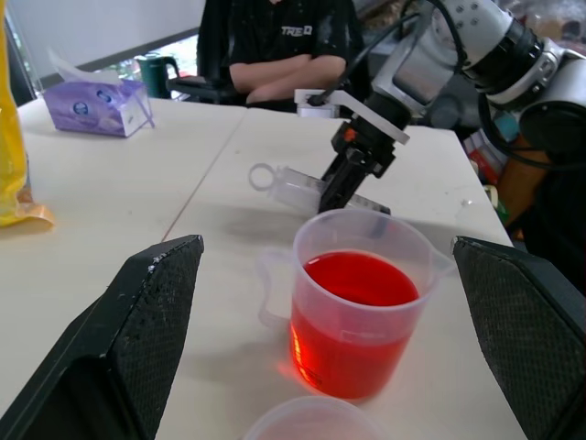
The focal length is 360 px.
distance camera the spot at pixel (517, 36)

Looks like 299 mm.

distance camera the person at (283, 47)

Looks like 1031 mm.

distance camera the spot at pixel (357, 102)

Looks like 334 mm.

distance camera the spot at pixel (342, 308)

Looks like 197 mm.

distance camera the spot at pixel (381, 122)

Looks like 326 mm.

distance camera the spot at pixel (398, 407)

Looks like 250 mm.

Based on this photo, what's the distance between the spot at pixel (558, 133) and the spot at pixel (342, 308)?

About 267 mm apart.

